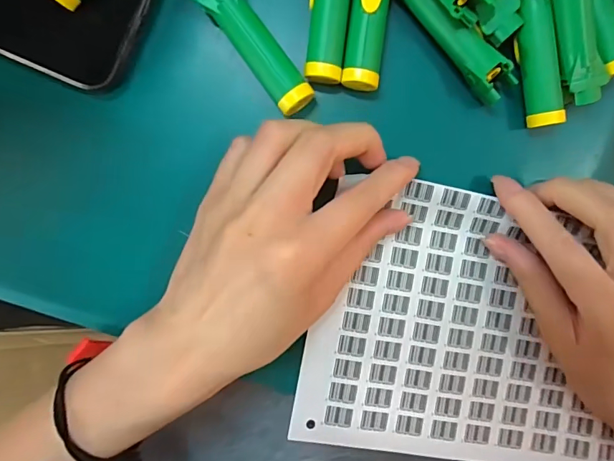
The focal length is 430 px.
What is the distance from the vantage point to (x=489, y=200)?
21.8cm

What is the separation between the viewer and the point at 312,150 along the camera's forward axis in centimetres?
18.2

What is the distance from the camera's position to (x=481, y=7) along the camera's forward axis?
202 mm

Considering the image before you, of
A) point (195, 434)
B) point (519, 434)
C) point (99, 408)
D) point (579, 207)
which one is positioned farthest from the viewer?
point (195, 434)

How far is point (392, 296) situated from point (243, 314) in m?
0.09

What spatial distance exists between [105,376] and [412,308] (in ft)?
0.50

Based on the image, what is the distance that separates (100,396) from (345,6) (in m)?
0.22

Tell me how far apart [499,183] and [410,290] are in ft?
0.25

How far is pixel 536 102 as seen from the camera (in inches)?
8.32

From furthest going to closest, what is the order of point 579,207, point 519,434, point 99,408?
1. point 519,434
2. point 99,408
3. point 579,207

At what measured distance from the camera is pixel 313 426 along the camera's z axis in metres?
0.24

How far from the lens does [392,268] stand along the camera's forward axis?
0.24 m

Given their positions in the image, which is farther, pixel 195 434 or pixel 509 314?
pixel 195 434

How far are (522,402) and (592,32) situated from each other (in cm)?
20.4

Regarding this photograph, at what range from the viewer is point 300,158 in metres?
0.18

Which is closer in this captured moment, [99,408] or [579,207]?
[579,207]

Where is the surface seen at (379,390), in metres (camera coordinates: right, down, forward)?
(0.041, 0.088, 0.242)

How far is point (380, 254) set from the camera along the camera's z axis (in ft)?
0.78

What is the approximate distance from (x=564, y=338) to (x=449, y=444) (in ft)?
0.29

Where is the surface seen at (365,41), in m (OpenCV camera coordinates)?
(0.030, -0.096, 0.213)

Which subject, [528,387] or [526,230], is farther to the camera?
[528,387]

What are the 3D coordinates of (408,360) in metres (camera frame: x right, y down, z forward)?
(0.057, 0.072, 0.240)

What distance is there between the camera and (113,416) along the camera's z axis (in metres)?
0.21
